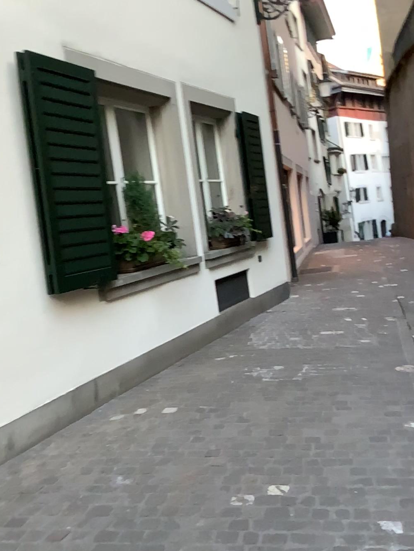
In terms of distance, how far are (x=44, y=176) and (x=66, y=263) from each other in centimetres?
60

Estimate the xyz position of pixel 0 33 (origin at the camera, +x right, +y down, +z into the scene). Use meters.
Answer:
(-1.26, -1.48, 4.10)

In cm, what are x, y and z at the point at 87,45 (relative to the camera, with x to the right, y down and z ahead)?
(-89, -173, 502)

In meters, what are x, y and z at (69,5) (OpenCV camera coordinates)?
(-1.00, -1.97, 4.87)

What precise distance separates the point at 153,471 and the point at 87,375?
4.78 feet

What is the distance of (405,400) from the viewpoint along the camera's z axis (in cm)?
416

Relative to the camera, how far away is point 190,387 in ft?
15.9

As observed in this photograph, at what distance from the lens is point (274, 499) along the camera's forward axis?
2.98 m

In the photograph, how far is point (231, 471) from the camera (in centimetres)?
333

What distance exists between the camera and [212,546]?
2.63 meters

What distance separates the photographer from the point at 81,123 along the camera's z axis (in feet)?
15.3

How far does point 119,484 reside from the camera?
129 inches

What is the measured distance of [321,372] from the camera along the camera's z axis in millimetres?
4926

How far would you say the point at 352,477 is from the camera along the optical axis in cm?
313
